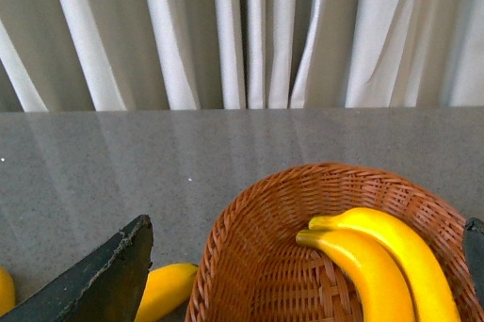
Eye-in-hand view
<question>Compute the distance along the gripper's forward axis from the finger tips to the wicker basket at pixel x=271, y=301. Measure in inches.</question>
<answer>5.7 inches</answer>
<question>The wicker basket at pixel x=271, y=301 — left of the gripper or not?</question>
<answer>yes</answer>
